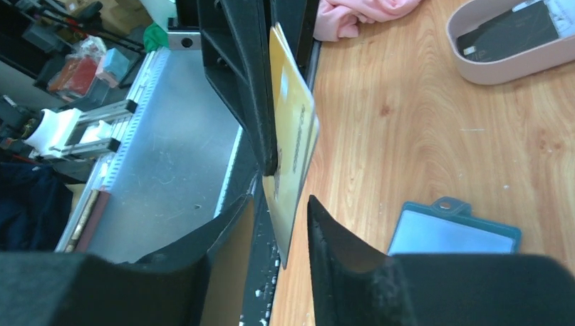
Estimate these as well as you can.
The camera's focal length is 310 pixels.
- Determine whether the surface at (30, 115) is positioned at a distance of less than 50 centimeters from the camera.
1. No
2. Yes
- 1.
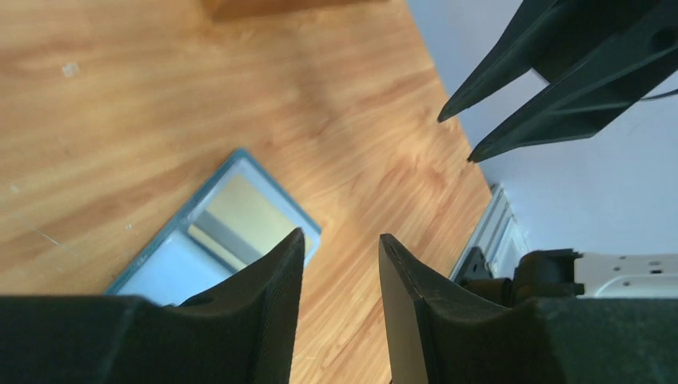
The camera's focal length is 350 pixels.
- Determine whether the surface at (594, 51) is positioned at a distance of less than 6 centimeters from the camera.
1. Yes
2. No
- 2.
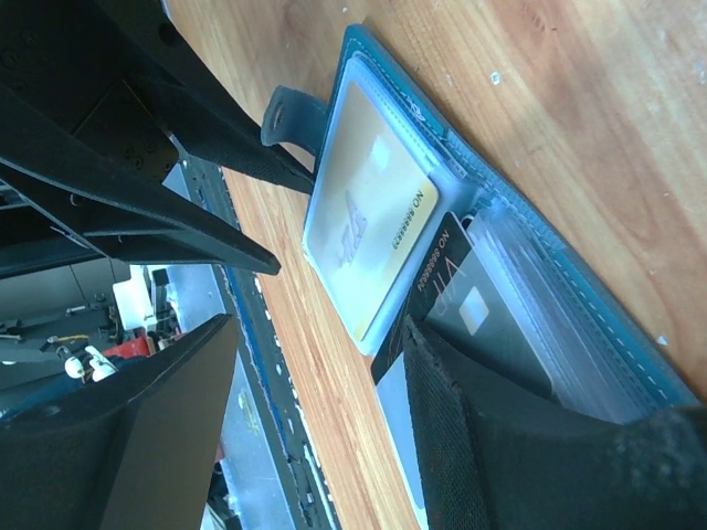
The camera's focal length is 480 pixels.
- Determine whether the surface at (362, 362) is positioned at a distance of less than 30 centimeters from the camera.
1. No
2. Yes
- 2.
